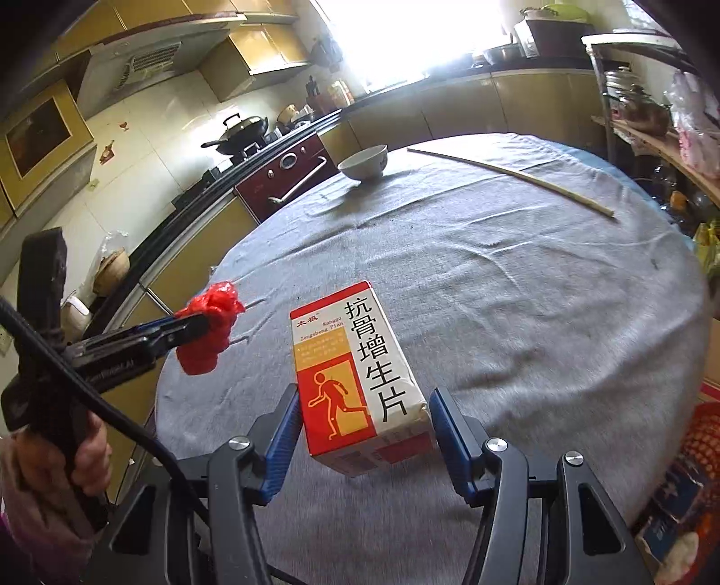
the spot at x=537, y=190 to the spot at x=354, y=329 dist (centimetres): 33.9
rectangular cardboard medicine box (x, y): x=360, y=382
